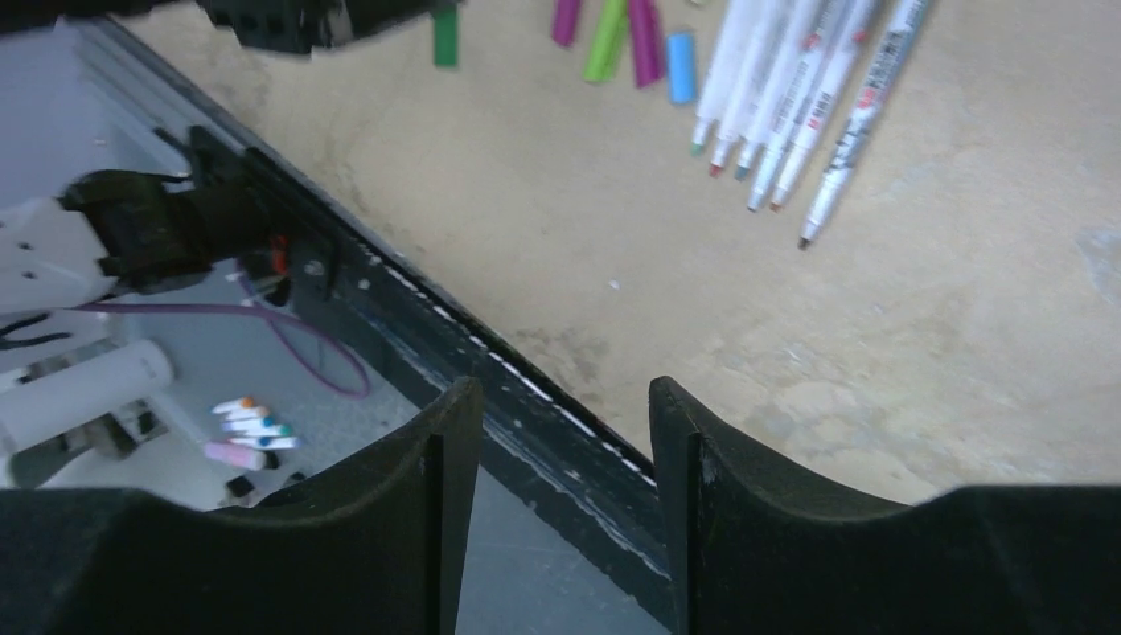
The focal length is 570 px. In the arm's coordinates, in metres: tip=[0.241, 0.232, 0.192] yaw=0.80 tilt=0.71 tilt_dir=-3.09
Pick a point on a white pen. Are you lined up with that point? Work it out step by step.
White pen: at (904, 25)
Where the gripper would land if lowered straight down: (759, 228)
Gap right in the image ≈ 0.047 m
Gap up in the image ≈ 0.091 m
Image right, in the arm's axes = (cos(yaw), sin(yaw)) = (cos(0.80), sin(0.80)) = (0.697, 0.717)
Image up, in the arm's axes = (-sin(yaw), cos(yaw)) = (-0.717, 0.697)
Move = gap right × image right + gap up × image up = 0.047 × (0.697, 0.717) + 0.091 × (-0.717, 0.697) = (-0.032, 0.097) m
Goal = tip + move = (0.241, 0.232) + (-0.032, 0.097) = (0.209, 0.329) m
Distance to move = √((-0.032)² + 0.097²) = 0.102 m
Lined up (within 0.02 m)? 0.102 ≥ 0.02, so no
